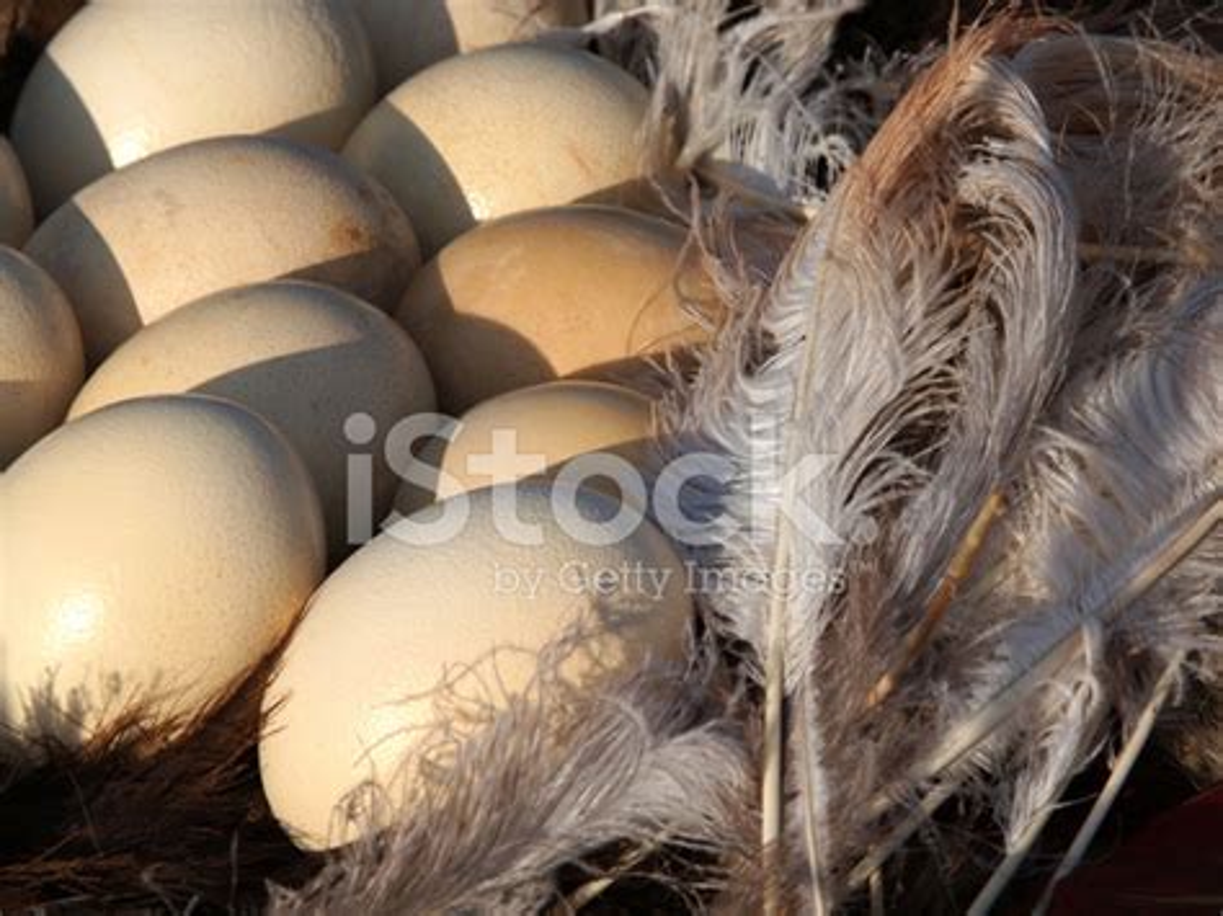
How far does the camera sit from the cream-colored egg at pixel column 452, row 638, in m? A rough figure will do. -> I'd say 0.91 m.
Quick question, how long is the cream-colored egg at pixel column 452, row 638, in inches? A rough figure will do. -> About 5 in, I think.
